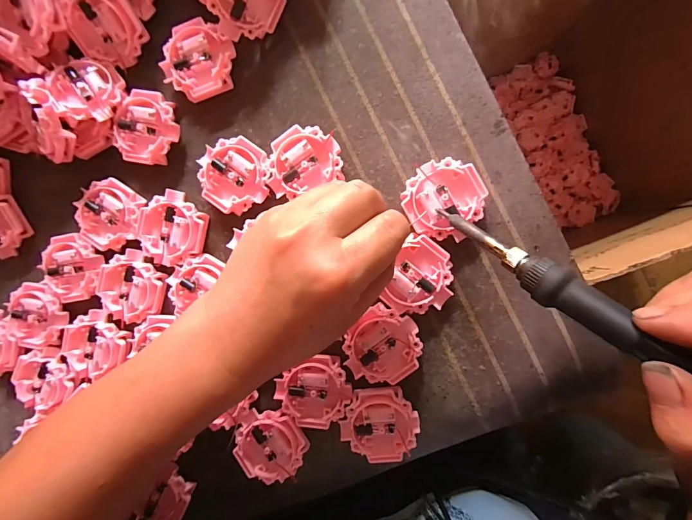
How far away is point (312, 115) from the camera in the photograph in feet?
0.86

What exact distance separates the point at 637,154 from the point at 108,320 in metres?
0.91

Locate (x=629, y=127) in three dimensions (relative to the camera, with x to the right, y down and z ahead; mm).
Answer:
(554, -260, 701)

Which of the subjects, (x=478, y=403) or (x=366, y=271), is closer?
(x=366, y=271)

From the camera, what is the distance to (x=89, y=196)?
27.7 centimetres

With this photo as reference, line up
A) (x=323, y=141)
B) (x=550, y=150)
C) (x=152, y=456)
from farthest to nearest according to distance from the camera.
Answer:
(x=550, y=150) → (x=323, y=141) → (x=152, y=456)

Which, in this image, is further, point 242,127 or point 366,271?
point 242,127

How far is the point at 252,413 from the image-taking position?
26.8 cm

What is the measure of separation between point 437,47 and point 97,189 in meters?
0.27

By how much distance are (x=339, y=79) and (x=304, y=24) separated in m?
0.05

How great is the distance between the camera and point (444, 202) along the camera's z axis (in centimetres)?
24.0

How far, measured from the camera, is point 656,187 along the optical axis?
69.8 centimetres

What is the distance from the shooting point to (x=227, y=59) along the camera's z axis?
0.843 feet

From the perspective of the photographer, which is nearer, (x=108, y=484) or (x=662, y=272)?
(x=108, y=484)

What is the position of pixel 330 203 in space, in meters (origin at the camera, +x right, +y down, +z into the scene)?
(-0.007, -0.028, 0.175)

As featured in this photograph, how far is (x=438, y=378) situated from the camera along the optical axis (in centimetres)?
25.7

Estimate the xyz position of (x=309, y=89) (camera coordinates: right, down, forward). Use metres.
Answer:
(-0.027, -0.125, 0.263)

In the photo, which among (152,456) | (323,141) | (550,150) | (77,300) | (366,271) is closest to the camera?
(366,271)

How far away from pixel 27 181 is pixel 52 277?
8.5cm

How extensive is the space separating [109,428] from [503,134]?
11.56 inches

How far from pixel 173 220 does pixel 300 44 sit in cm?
15.9

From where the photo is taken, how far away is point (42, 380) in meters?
0.29

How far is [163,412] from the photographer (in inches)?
7.25
